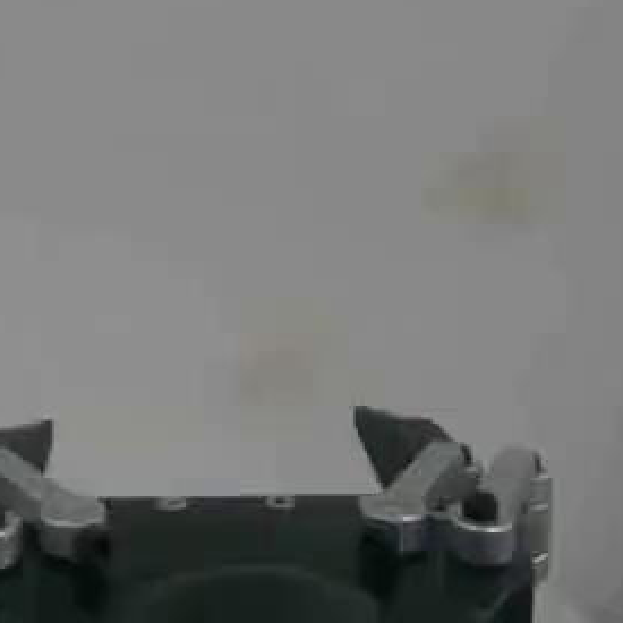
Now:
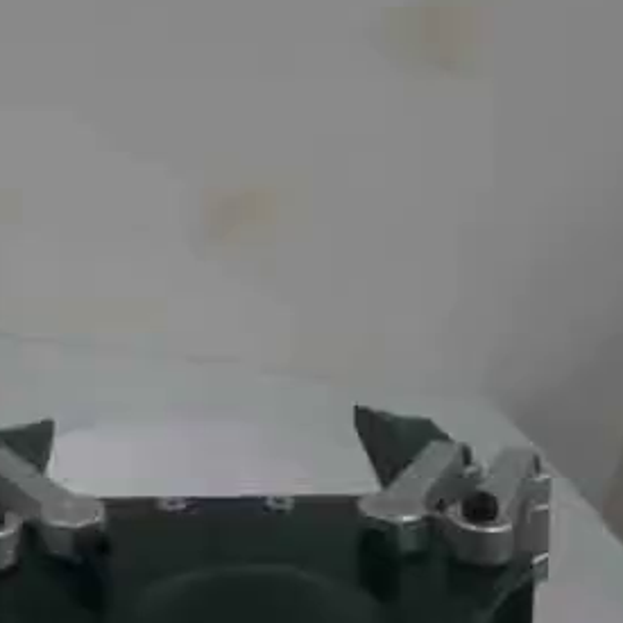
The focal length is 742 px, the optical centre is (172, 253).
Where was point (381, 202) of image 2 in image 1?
[439, 366]
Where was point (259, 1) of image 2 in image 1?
[307, 148]
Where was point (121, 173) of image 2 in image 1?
[155, 323]
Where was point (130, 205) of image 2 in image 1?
[163, 357]
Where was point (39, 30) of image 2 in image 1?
[75, 173]
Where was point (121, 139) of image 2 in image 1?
[156, 288]
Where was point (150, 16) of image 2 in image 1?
[191, 162]
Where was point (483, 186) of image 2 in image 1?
[555, 352]
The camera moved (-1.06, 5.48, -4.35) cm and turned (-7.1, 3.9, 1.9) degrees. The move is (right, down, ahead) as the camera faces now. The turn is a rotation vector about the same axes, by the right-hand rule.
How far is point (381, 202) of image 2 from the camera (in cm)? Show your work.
Same point in image 1: (439, 366)
Lens distortion: small
With the camera's turn undone = (439, 366) rotated by (7.1, -3.9, -1.9) degrees = (383, 264)
Disparity in y = 264 − 202 = 62 px
Pixels from centre = 264 − 253 = 11 px
Depth = (focal length × move down − pixels from centre × move ahead) / disparity = (742 × 5.48 − 11 × (-4.35)) / 62 = (4066.16 − (-47.85)) / 62 = 4114.01 / 62 = 66.4 cm
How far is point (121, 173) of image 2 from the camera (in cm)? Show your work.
Same point in image 1: (155, 323)
Lens distortion: small
With the camera's turn undone = (155, 323) rotated by (7.1, -3.9, -1.9) degrees = (105, 232)
Disparity in y = 232 − 173 = 59 px
Pixels from centre = 232 − 253 = -21 px
Depth = (focal length × move down − pixels from centre × move ahead) / disparity = (742 × 5.48 − (-21) × (-4.35)) / 59 = (4066.16 − 91.35) / 59 = 3974.81 / 59 = 67.4 cm
